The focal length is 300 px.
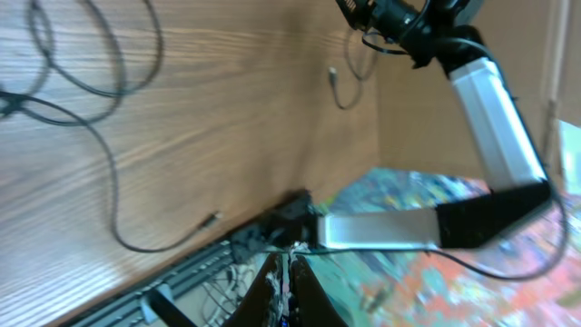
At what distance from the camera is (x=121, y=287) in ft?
1.44

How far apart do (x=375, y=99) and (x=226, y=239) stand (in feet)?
2.17

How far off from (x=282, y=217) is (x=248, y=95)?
0.26 meters

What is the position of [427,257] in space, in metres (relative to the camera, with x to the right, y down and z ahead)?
(0.479, 0.330, 1.036)

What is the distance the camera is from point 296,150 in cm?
69.8

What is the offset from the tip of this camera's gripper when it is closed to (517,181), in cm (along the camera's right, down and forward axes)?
(27.4, -1.3, 25.7)

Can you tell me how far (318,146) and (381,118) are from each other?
335mm

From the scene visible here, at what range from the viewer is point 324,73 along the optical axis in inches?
29.42

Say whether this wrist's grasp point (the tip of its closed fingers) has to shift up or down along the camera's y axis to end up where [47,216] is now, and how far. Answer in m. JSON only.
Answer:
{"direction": "down", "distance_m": 0.032}

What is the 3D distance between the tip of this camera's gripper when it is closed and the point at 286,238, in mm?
440

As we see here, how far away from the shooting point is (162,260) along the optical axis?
1.588 feet

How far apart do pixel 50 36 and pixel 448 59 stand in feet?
1.74

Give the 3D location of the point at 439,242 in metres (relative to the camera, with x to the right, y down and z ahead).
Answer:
(0.192, 0.102, 0.380)

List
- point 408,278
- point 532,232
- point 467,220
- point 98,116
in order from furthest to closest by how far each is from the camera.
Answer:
point 408,278, point 532,232, point 98,116, point 467,220

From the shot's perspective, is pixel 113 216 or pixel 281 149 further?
pixel 281 149

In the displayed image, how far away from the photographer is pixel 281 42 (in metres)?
0.63

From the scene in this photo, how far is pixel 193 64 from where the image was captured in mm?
488

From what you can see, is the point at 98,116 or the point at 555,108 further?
the point at 555,108

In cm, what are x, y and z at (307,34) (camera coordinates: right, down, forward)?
(3.7, -30.1, 68.7)

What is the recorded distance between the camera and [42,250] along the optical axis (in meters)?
0.37

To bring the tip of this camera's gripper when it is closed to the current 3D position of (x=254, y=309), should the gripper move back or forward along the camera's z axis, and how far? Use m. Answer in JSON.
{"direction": "back", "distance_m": 0.035}

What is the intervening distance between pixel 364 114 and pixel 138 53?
0.66m

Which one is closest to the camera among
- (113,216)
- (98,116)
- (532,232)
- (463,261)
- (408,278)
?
(98,116)

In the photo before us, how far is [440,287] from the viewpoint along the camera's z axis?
103.4cm

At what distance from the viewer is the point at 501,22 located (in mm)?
706

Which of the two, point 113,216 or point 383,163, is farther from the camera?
point 383,163

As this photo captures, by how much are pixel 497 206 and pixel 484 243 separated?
4.7 cm
